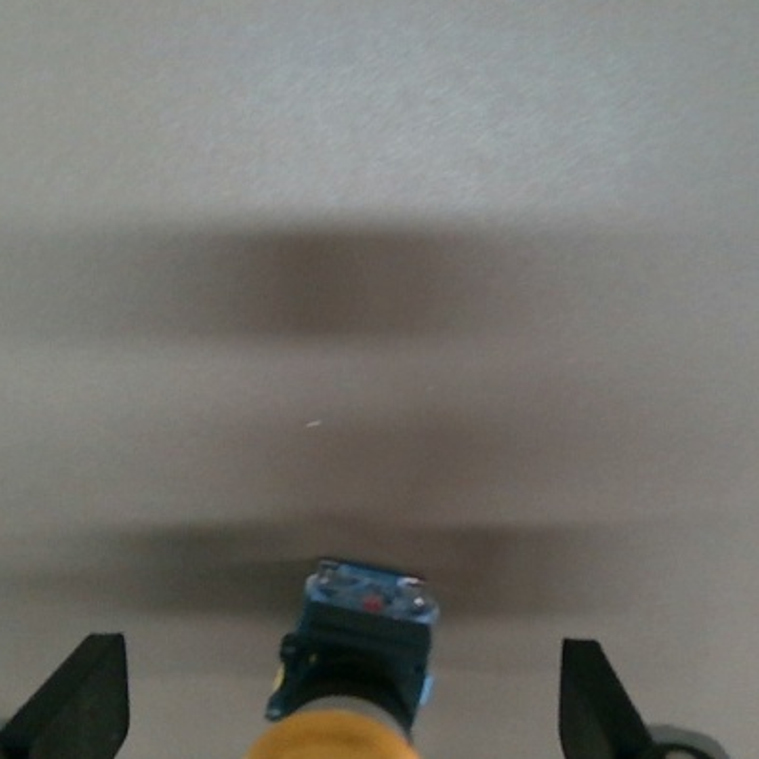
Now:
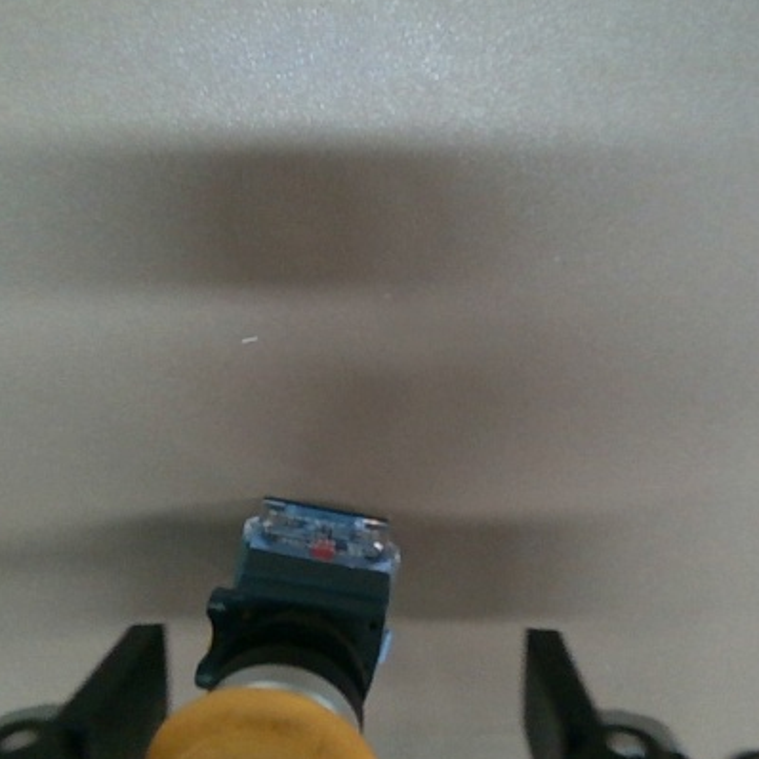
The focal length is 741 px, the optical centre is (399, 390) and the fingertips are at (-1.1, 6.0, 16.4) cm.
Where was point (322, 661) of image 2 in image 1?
[378, 694]
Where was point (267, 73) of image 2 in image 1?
[304, 168]
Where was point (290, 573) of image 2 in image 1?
[346, 622]
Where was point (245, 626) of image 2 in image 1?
[311, 666]
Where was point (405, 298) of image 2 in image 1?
[432, 356]
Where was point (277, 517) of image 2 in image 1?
[333, 575]
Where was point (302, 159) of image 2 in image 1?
[342, 242]
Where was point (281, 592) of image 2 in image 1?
[339, 638]
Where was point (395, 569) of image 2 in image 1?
[434, 621]
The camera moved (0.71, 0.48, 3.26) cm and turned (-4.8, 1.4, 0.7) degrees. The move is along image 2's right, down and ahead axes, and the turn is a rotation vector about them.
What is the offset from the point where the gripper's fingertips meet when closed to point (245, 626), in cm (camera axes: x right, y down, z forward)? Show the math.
Match in image 1: (311, 666)
Lens distortion: small
Without the rotation = (311, 666) rotated by (4.8, -1.4, -0.7) degrees = (298, 599)
Disparity in x = 298 - 245 = 53 px
Pixels from centre = 298 - 399 = -101 px
Depth = (focal length · move right - pixels from centre · move ahead) / disparity = (741 · 0.71 - (-101) · 3.26) / 53 = (526.11 - (-329.26)) / 53 = 855.37 / 53 = 16.1 cm
Right of the camera = (x - centre x) · depth / focal length = (245 - 399) · 16.1 / 741 = -3.3 cm
Down from the camera = (y - centre y) · depth / focal length = (626 - 390) · 16.1 / 741 = 5.1 cm
From the fingertips = (right, down, depth) - fingertips = (-3.3, 5.1, 16.1) - (-1.1, 6.0, 16.4) = (-2.2, -0.9, -0.3) cm
Is that point where the fingertips would close? maybe
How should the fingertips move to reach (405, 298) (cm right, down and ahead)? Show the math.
Match in image 1: (432, 356)
Lens distortion: small
Without the rotation = (432, 356) rotated by (4.8, -1.4, -0.7) degrees = (413, 293)
Disparity in x = 413 - 405 = 8 px, too small to triangulate
Depth ≈ 17.1 cm
Right of the camera = (x - centre x) · depth / focal length = (405 - 399) · 17.1 / 741 = 0.1 cm
Down from the camera = (y - centre y) · depth / focal length = (298 - 390) · 17.1 / 741 = -2.1 cm
From the fingertips = (right, down, depth) - fingertips = (0.1, -2.1, 17.1) - (-1.1, 6.0, 16.4) = (1.2, -8.1, 0.7) cm
Is that point where the fingertips would close? no
